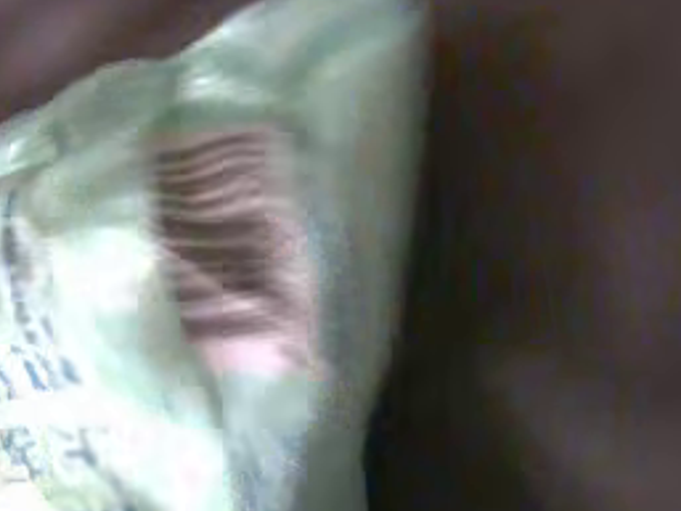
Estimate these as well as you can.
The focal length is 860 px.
What's the distance from my viewpoint to the spot at pixel [213, 255]?
about 10.8 centimetres
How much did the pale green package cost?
The photo doesn't show its price, so I can't tell.
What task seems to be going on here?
The camera seems to be viewing a crinkled package up close, perhaps to pick it up or scan it, but the exact task isn't clear.
Depth of the barcode at [229, 247] from the viewer?
about 10.8 centimetres
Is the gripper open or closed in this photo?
I can't tell, because no gripper is clearly visible in the photo.
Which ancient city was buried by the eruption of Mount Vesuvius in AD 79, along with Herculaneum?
Pompeii
Tell me the distance from the camera to the spot at pixel [139, 223].
about 10.6 centimetres
How long would a straight line from the spot at pixel [669, 316] to the spot at pixel [213, 255] be?
about 5.6 centimetres
